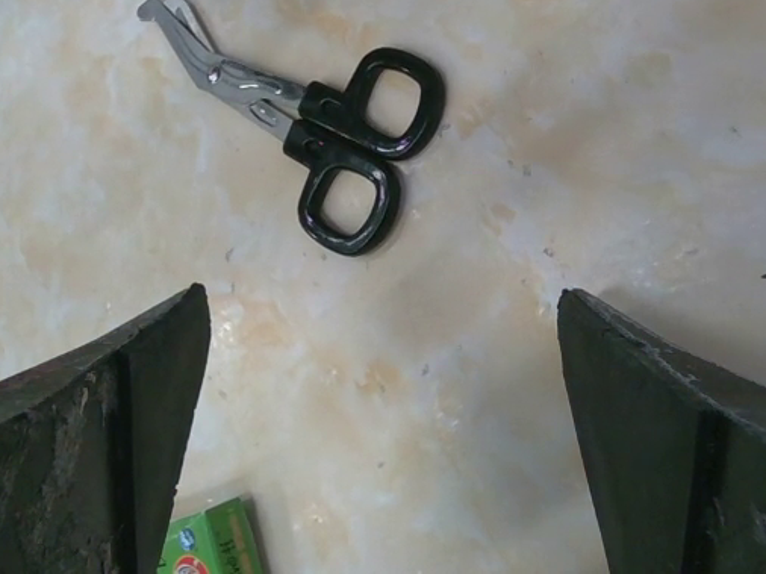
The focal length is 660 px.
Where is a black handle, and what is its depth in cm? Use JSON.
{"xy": [335, 108], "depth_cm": 20.2}
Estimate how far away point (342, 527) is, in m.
0.188
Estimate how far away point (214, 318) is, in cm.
22.4
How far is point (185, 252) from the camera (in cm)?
23.5
